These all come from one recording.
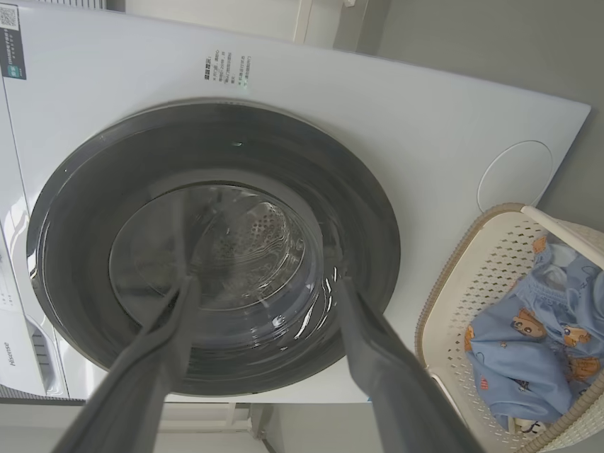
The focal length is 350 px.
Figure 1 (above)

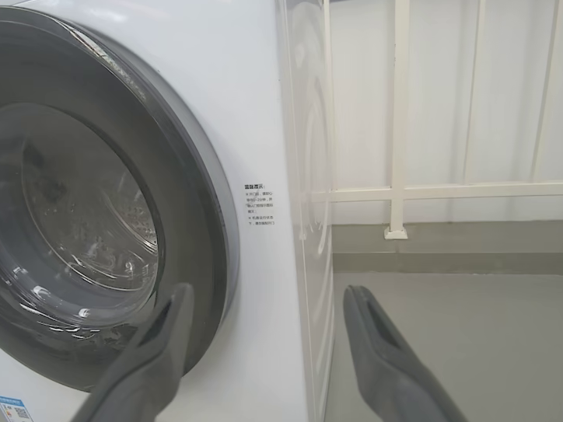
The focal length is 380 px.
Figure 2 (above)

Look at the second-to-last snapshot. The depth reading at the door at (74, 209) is 0.35 metres.
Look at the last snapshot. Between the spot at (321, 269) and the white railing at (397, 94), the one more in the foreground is the spot at (321, 269).
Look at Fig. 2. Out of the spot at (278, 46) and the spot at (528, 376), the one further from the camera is the spot at (528, 376).
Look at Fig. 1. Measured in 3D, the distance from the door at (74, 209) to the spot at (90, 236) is 0.04 metres.
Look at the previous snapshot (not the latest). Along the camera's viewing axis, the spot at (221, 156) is 0.35 metres out.
